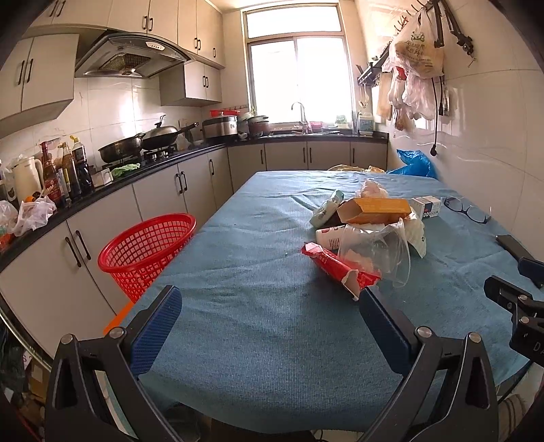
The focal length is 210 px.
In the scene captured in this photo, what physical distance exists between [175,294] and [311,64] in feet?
8.29

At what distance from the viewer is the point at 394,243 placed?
21.4 cm

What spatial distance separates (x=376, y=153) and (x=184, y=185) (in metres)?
1.53

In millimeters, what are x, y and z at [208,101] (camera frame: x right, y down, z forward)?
(-656, -1325, 1874)

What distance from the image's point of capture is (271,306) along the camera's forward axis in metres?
0.20

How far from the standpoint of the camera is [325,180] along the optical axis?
601 mm

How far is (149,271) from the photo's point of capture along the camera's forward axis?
0.878 feet

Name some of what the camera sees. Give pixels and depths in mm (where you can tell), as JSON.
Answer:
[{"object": "orange box", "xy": [379, 211], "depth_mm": 240}, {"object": "torn red carton", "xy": [335, 267], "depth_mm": 182}, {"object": "red mesh basket", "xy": [146, 248]}, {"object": "clear plastic cup", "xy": [377, 253]}]

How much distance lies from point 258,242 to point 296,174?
1.417 feet

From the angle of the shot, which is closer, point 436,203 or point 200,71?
point 436,203

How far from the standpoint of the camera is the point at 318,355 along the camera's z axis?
5.59 inches

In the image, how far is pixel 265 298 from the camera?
0.21m

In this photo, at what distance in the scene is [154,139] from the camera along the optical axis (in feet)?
3.96

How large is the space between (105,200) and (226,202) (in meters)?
0.61

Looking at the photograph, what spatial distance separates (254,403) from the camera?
10.8 cm

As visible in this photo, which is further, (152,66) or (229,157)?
(229,157)

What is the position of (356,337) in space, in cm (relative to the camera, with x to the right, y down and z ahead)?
(7.5, 9.6, 15.2)

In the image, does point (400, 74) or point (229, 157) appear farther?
point (229, 157)
